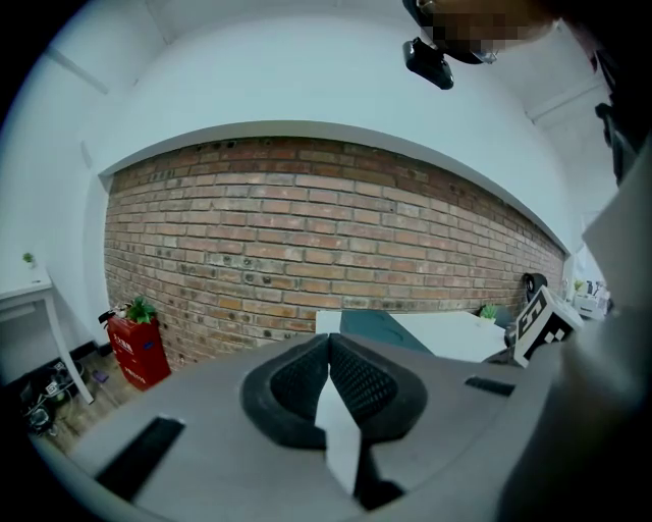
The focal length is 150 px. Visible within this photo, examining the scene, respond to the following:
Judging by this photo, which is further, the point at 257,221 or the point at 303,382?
the point at 257,221

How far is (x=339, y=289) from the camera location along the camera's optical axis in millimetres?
594

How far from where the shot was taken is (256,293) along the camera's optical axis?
57.8 cm

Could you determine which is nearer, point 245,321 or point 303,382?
point 303,382

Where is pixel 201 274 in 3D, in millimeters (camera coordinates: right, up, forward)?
(-543, -63, 559)

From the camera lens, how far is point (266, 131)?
17.78 inches

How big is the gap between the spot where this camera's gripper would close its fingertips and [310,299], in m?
0.496

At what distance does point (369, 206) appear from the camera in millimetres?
576

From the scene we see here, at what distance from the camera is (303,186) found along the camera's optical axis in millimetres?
558

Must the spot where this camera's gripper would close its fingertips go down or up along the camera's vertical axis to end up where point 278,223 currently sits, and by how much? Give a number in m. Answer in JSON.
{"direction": "up", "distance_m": 0.193}

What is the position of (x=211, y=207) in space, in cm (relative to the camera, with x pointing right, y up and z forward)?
(-48.5, 22.4, 54.3)

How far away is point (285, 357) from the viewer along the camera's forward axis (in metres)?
0.073

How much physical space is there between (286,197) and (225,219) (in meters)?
0.269

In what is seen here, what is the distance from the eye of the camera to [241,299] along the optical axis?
57.7cm

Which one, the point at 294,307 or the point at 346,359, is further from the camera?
the point at 294,307

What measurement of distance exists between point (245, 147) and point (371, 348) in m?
0.796

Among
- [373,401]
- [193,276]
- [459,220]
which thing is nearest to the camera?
[373,401]

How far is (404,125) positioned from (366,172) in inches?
9.32

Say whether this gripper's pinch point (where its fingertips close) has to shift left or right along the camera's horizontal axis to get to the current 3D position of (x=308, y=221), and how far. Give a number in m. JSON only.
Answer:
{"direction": "left", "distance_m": 0.077}

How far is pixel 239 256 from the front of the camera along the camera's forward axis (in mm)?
564

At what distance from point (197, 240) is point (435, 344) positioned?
97.0cm

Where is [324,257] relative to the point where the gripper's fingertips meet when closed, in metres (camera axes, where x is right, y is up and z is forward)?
(-0.015, 0.065, 0.472)

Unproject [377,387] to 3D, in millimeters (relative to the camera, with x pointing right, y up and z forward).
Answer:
(25, -63, 61)

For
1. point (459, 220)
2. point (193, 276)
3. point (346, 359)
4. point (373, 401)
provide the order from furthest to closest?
point (459, 220), point (193, 276), point (346, 359), point (373, 401)

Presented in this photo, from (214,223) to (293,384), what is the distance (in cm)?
69.1

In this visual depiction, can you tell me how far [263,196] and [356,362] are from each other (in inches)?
24.61

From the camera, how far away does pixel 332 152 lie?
551 millimetres
